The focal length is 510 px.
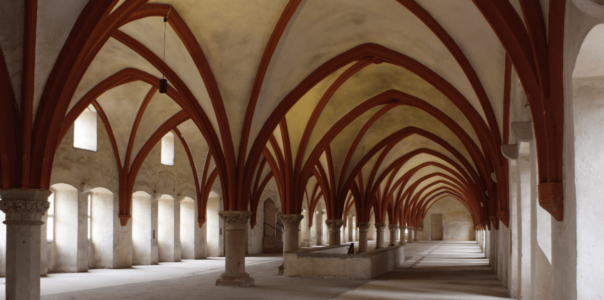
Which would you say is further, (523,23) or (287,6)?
(287,6)

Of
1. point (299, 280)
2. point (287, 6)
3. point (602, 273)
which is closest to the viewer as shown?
point (602, 273)

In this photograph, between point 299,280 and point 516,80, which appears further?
point 299,280

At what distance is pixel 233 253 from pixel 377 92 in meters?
7.38

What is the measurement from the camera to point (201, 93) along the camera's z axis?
12.6 meters

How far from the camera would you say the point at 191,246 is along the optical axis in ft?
79.7

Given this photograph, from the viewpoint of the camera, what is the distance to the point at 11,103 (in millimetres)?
7316

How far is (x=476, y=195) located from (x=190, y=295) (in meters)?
20.2

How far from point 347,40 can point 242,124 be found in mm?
3339

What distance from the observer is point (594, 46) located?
3.87 meters

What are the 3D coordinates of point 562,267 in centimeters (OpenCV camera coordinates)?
(239, 107, 470)

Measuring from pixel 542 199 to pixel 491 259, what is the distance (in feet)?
54.2

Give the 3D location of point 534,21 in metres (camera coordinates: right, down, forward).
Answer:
(2.38, -1.32, 5.28)

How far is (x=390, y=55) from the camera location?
13016mm

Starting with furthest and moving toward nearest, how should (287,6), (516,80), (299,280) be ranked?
(299,280)
(287,6)
(516,80)

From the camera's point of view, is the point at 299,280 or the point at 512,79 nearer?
the point at 512,79

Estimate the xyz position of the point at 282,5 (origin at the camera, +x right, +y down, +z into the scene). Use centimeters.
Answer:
(-40, -295, 1050)

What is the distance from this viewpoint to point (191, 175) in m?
24.1

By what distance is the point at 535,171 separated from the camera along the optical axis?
23.1ft

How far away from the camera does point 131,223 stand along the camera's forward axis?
20.2m

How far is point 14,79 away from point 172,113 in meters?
11.5

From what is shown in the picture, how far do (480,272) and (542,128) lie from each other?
42.1ft

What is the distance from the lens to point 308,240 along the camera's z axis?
119 ft
